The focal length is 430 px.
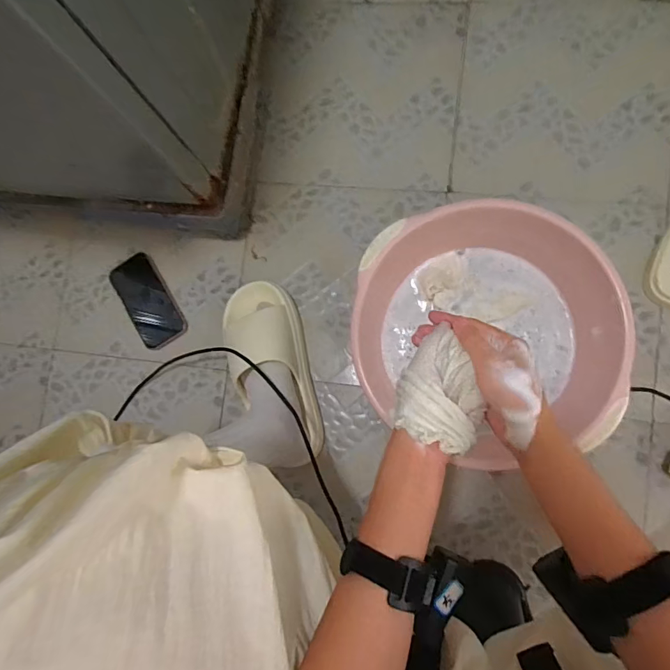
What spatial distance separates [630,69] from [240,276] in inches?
24.88

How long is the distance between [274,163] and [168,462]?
0.522m

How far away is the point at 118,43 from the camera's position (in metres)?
0.397

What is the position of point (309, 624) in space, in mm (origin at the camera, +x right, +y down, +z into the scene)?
(-20, 229, 334)

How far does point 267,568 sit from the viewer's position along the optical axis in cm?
32.0

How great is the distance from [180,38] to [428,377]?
43.1cm

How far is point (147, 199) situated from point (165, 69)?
203 millimetres

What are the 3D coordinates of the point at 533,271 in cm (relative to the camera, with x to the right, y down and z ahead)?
(26.5, -8.4, 56.9)

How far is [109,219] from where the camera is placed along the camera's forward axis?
694mm

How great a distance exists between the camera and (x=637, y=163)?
59.8 centimetres

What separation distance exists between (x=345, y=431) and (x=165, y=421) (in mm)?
286

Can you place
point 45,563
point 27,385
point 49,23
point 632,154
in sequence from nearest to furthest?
point 45,563
point 49,23
point 632,154
point 27,385

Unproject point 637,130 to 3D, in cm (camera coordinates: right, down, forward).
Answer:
(42.3, -28.5, 60.0)

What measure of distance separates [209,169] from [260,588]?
1.630 feet

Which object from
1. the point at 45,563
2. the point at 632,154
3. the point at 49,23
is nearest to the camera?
the point at 45,563

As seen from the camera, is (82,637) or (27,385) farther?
(27,385)

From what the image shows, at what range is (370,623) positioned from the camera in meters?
0.295

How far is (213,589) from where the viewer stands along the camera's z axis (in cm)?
29.5

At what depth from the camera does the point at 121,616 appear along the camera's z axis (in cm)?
24.4

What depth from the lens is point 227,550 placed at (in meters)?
0.317

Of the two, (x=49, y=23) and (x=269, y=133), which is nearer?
(x=49, y=23)

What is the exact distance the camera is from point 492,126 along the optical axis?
642mm

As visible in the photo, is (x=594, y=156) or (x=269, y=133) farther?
(x=269, y=133)
